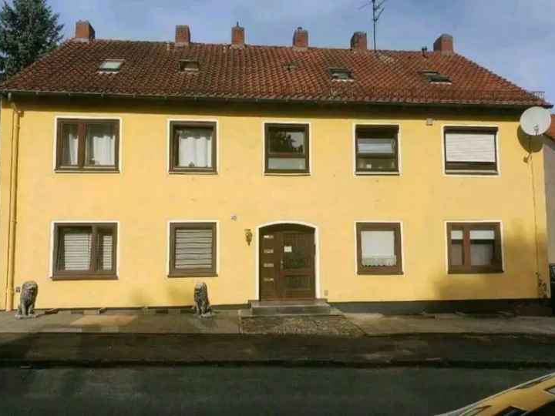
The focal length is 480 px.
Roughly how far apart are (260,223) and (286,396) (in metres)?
7.24

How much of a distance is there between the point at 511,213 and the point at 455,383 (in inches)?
334

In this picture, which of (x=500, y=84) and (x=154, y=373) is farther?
(x=500, y=84)

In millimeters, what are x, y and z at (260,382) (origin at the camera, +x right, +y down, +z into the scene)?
(-261, 2629, 7197)

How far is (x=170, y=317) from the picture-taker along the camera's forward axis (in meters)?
12.2

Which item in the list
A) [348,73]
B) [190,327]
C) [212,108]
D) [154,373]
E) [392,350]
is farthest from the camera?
[348,73]

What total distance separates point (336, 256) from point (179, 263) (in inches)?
172

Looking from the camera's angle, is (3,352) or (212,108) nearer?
(3,352)

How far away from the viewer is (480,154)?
1439 cm

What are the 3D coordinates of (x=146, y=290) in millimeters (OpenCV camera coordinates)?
(-3552, 2239, 12888)

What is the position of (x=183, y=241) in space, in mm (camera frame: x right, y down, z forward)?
(-2594, 928, 13218)

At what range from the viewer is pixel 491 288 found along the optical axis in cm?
1390

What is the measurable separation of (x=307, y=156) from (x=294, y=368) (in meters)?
7.18

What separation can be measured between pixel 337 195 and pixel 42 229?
8141 millimetres

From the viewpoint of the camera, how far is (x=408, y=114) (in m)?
14.2

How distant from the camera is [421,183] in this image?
14.0 metres

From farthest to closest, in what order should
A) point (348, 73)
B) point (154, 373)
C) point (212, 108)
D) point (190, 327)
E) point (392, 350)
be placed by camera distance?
point (348, 73), point (212, 108), point (190, 327), point (392, 350), point (154, 373)

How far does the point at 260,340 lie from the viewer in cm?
975

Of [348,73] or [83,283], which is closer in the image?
[83,283]

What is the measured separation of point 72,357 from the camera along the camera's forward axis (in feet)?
26.6

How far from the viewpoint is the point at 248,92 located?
1352cm

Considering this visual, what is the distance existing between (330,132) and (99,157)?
21.7 feet

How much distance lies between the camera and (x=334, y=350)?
8987 millimetres
